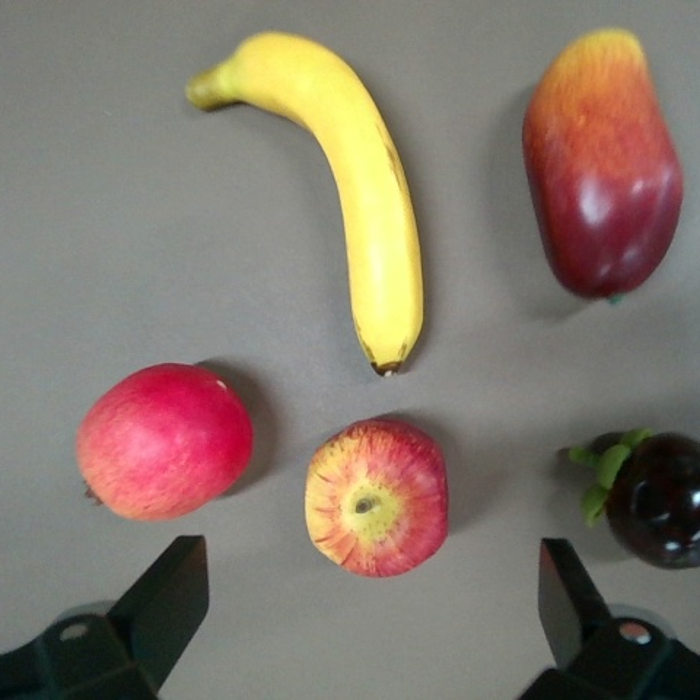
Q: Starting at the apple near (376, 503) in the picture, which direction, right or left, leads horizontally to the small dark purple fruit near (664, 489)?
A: Right.
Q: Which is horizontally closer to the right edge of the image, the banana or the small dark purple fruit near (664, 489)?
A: The small dark purple fruit.
